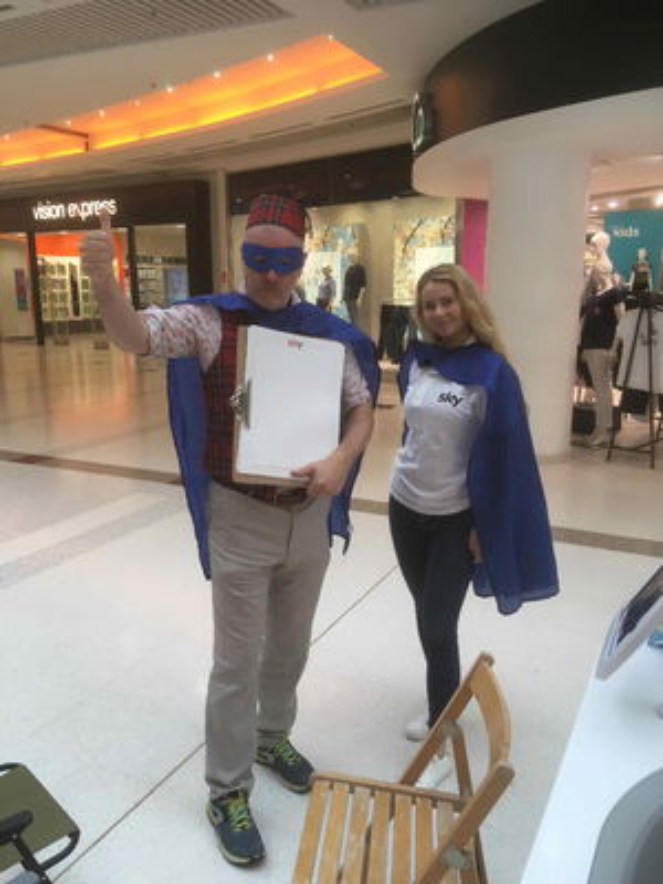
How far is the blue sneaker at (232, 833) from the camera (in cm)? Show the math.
Edge pixels: (227, 792), (251, 868)
True size across the line of sight ~ 23.5 cm
Apparent size = sqrt((251 - 227)**2 + (868 - 792)**2) = 80 px
Focal length ~ 740 px
Depth = focal length * true size / apparent size = 740 * 23.5 / 80 = 217.4 cm
